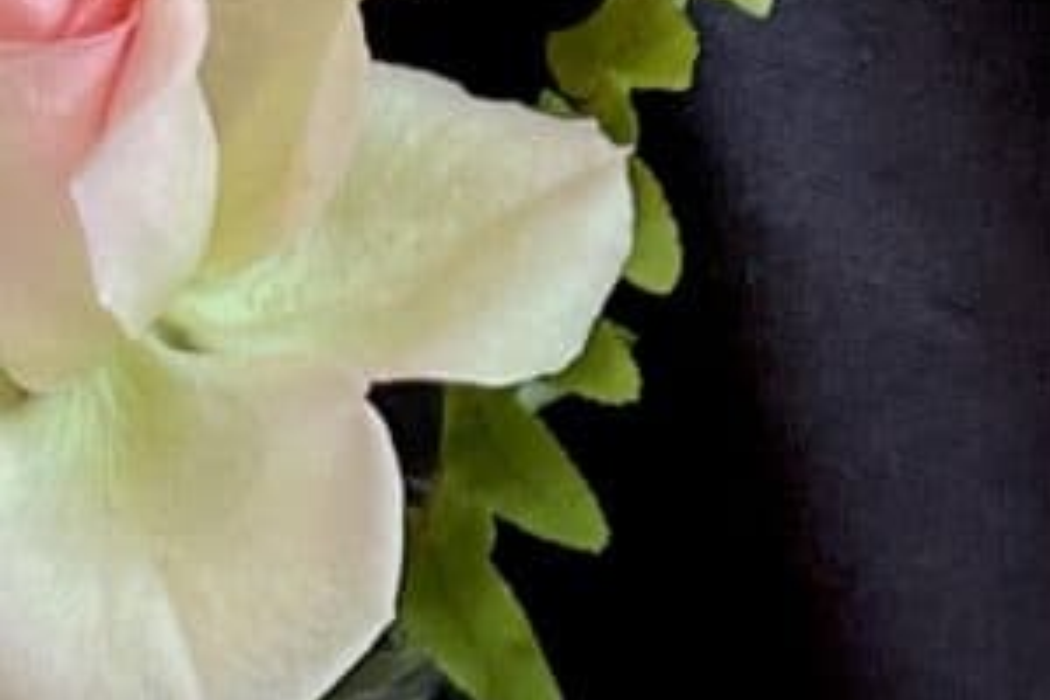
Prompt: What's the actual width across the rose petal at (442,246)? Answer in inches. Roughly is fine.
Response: The rose petal at (442,246) measures 1 inch across.

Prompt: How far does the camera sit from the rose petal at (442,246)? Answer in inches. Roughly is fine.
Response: The depth of the rose petal at (442,246) is 15 inches.

